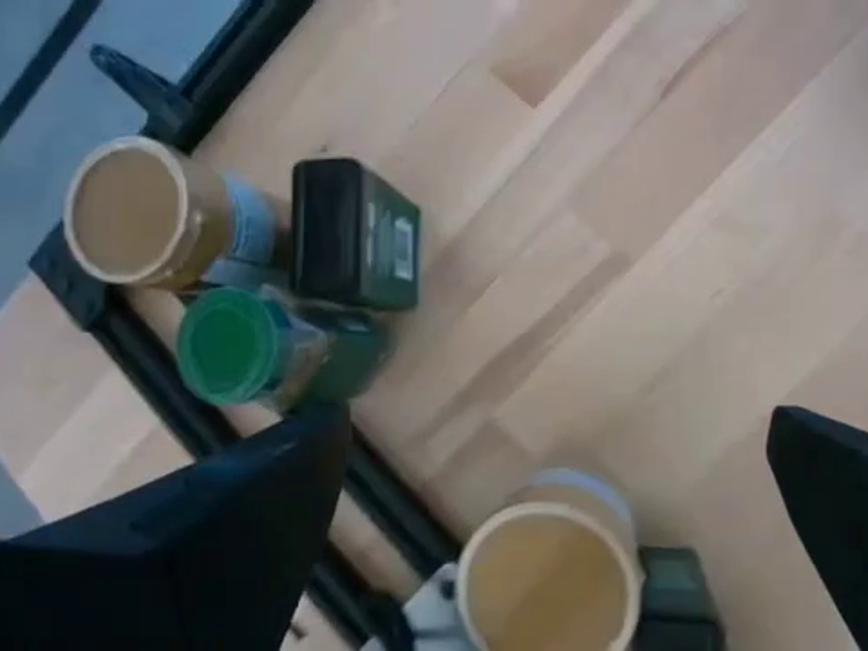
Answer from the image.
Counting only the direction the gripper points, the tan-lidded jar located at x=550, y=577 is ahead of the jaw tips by 5.7 centimetres.
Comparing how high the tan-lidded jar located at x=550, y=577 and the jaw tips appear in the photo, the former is lower.
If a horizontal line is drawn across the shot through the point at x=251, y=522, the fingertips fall above it.
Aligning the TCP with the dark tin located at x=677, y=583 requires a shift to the right.
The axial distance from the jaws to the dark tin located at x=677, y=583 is 9.7 centimetres.
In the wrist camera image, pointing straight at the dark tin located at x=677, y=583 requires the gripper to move down.
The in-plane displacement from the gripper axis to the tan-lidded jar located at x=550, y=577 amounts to 0.9 centimetres right and 8.6 centimetres down.
